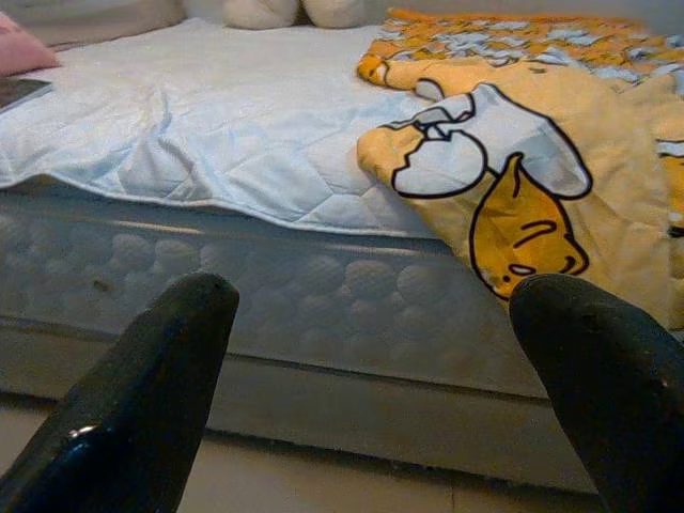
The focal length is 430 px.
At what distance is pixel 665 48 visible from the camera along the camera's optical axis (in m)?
1.008

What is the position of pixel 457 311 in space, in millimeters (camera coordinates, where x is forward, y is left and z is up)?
(539, -143, -71)

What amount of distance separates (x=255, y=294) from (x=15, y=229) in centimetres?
37.1

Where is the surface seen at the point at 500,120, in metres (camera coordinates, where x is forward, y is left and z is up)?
(0.508, -0.186, 0.159)

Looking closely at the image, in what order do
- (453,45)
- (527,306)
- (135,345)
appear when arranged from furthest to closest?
1. (453,45)
2. (527,306)
3. (135,345)

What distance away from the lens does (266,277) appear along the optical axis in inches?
22.45

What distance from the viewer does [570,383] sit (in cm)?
8.1

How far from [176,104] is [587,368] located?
77.8 cm

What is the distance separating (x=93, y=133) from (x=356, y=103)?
1.321 feet

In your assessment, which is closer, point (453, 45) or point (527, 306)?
point (527, 306)

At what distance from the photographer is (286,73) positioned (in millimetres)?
911

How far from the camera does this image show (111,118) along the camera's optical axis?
673 mm

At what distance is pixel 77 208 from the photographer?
0.578 metres

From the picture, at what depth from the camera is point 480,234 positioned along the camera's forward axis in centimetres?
48.3

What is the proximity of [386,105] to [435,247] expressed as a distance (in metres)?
0.294

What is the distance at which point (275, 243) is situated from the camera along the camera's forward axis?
539mm

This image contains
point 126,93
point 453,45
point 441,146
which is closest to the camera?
point 441,146

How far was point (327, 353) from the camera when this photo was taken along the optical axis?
0.621 meters

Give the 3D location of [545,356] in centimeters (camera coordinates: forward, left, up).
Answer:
(8.9, -4.2, -2.1)

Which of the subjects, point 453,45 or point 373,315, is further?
point 453,45

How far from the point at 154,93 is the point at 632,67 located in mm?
940

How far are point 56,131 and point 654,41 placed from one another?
1336mm

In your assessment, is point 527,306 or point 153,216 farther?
point 153,216
